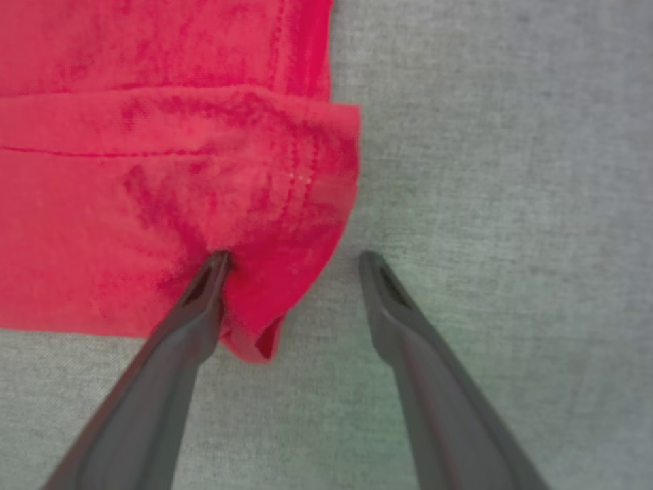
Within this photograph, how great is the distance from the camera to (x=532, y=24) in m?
0.094

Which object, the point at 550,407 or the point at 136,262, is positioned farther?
the point at 550,407

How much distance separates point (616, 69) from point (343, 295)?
0.101 m

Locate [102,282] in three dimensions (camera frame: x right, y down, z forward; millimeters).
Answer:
(-66, 11, 91)

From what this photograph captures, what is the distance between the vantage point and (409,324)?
0.082 meters

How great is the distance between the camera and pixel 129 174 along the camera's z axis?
0.086 m

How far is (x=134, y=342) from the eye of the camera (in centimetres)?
9.9

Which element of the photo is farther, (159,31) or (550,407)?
(550,407)

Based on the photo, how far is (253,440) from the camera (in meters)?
0.109

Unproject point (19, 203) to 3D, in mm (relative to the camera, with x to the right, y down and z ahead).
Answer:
(-89, -12, 85)

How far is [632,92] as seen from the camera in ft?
0.325

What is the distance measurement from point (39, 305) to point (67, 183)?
0.039 metres

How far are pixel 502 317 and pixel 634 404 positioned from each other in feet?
0.195

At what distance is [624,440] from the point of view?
0.119 metres

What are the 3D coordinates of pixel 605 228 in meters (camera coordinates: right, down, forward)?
(0.082, -0.005, 0.104)

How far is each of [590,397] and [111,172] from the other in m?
0.163

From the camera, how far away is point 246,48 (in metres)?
0.085

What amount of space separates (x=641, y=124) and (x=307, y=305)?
110 millimetres

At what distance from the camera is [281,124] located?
0.087m

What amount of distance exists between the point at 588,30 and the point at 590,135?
29 millimetres
